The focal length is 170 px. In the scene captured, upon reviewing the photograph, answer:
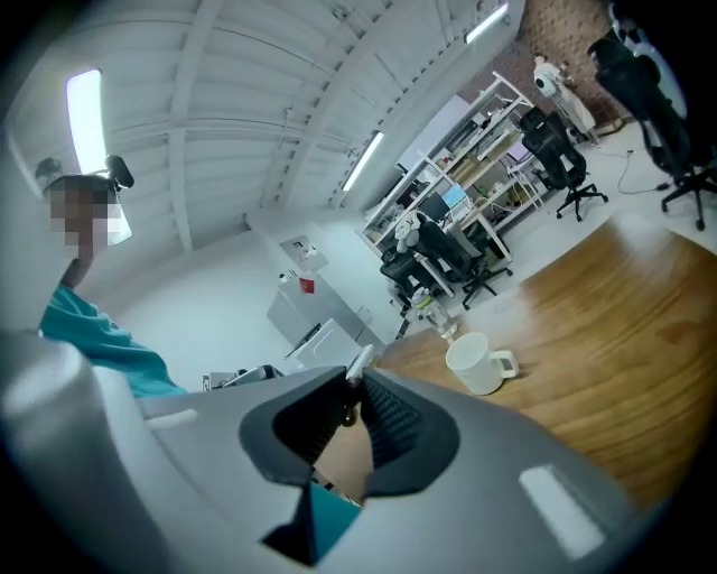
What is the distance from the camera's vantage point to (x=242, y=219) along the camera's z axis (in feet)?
8.35

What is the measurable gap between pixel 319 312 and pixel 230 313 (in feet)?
4.09

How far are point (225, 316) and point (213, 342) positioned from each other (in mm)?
368

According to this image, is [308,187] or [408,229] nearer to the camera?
[408,229]

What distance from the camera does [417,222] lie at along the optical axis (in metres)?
1.84

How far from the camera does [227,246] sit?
2285 mm

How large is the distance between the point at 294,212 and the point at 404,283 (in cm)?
260.9

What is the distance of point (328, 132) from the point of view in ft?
7.53

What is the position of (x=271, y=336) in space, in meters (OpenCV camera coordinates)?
(-1.166, 0.716, 2.074)

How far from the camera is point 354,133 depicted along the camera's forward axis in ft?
8.68

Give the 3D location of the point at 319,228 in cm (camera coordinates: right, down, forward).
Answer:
(-81.4, -116.9, 341.8)

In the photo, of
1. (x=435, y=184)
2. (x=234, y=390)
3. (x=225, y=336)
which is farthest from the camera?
(x=435, y=184)

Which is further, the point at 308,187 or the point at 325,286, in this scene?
the point at 308,187

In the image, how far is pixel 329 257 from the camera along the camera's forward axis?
10.421 ft

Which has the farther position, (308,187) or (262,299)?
(308,187)

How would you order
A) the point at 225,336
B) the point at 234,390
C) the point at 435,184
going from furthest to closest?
1. the point at 435,184
2. the point at 225,336
3. the point at 234,390

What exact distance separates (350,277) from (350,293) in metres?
0.34

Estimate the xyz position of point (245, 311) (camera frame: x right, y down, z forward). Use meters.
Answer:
(-1.529, 0.374, 2.038)

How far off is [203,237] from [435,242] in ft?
11.38

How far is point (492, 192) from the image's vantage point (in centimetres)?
234.5

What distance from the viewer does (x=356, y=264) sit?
3479 millimetres

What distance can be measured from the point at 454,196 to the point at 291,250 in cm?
289.5

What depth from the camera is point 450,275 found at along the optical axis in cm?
213.0
